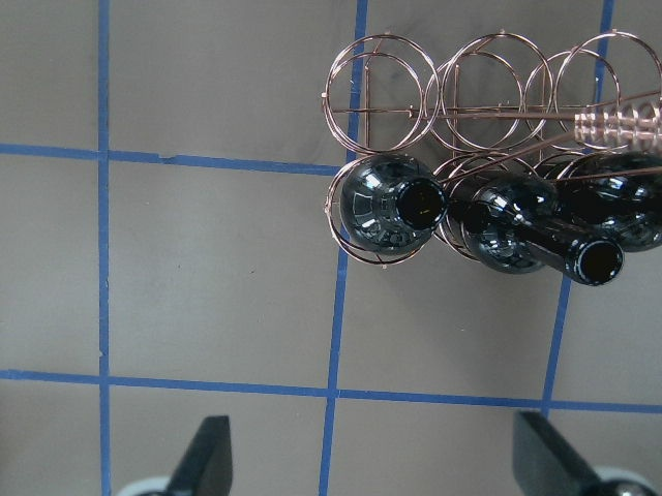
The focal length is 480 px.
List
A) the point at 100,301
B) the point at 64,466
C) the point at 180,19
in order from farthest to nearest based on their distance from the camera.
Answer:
the point at 64,466 → the point at 100,301 → the point at 180,19

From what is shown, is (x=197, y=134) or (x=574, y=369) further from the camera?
(x=574, y=369)

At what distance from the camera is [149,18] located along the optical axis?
44.8 centimetres

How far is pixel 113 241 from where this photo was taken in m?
0.485

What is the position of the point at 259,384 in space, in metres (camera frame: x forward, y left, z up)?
(0.518, 0.085, -0.152)

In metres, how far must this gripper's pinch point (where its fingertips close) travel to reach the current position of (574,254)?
0.150

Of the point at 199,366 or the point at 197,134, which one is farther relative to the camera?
the point at 199,366

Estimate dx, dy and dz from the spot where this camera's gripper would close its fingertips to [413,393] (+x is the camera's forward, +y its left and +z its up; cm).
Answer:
(36.5, -7.2, -10.3)

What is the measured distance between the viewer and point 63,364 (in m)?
0.507

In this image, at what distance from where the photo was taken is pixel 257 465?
1.755 ft

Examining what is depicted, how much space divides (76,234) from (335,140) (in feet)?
0.914

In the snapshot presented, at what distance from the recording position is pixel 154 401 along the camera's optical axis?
0.518 m

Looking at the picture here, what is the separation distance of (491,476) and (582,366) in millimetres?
163

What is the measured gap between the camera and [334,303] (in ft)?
1.652

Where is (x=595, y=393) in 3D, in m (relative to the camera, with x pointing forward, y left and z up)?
(0.531, -0.287, -0.166)

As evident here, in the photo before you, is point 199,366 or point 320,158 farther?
point 199,366

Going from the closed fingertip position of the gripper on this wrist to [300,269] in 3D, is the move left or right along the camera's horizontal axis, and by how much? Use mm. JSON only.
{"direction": "left", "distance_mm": 49}

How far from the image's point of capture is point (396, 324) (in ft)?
1.673

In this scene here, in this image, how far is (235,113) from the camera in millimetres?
466

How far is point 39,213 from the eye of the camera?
0.478 m

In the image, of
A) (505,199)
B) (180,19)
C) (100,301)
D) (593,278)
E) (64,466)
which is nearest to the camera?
(593,278)

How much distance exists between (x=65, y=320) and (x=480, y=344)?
17.32 inches

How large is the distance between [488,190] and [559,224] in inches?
2.91

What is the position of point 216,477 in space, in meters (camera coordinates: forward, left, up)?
(0.129, 0.033, -0.063)

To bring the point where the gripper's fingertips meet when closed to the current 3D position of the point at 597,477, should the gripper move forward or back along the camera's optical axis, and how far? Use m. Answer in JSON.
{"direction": "back", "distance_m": 0.049}

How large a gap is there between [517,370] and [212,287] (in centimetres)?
34.1

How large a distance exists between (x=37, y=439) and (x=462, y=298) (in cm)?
48.9
